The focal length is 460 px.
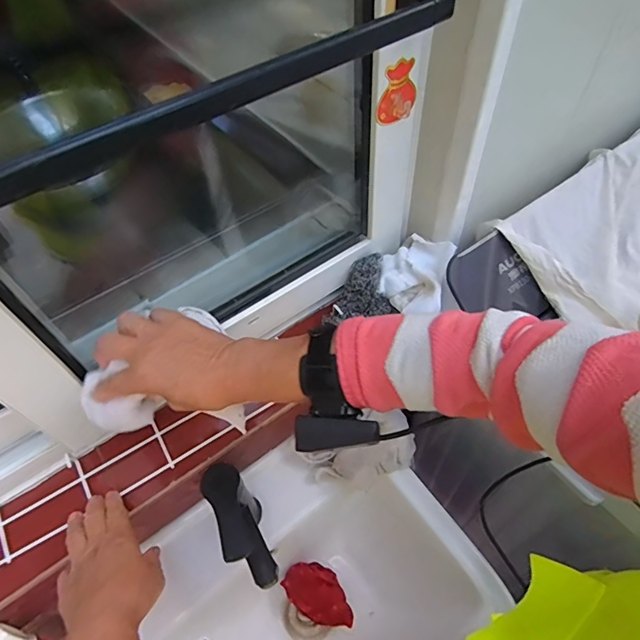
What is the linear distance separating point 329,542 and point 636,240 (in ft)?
2.012

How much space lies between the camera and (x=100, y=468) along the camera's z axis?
54.2 centimetres

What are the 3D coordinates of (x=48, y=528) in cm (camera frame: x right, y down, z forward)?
(-29.6, 22.8, 50.9)

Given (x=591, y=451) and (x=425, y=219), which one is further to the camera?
(x=425, y=219)

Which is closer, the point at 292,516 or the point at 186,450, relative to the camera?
the point at 186,450

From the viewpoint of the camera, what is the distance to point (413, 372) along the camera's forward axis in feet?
1.092

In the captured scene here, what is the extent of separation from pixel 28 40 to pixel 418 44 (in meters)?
0.521

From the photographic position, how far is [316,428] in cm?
38.9

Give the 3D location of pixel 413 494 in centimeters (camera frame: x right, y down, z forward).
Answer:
(12.7, 23.8, 62.8)

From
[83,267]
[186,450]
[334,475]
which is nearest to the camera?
[186,450]

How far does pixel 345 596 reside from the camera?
65.2 centimetres

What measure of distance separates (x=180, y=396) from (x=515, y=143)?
952mm

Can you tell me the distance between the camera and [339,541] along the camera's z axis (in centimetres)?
66.7

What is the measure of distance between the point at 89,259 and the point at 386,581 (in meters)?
0.769

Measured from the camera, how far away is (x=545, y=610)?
250 millimetres

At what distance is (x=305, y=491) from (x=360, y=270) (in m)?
0.314

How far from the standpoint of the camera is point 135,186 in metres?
0.901

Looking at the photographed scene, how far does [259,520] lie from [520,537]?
26.12 inches

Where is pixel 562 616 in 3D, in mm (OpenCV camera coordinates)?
(128, 156, 241)

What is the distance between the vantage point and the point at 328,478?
0.629 m

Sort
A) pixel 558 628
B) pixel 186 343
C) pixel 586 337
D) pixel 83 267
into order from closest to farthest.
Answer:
pixel 558 628 → pixel 586 337 → pixel 186 343 → pixel 83 267

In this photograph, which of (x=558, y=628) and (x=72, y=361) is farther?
(x=72, y=361)

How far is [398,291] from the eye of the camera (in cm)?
60.0
